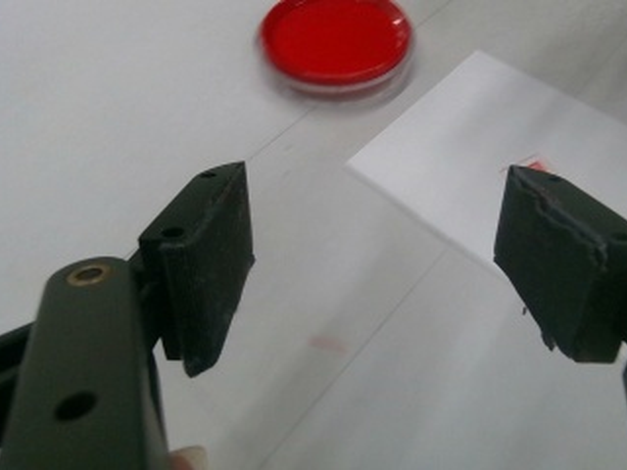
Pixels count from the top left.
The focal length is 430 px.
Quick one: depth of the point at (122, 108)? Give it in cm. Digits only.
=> 21.3
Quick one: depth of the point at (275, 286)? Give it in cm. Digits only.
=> 16.0
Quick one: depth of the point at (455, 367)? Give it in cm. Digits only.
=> 14.0
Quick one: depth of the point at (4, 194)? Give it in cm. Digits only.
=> 19.1
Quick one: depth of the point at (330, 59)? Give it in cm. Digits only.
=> 20.4
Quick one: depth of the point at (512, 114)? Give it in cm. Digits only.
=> 19.6
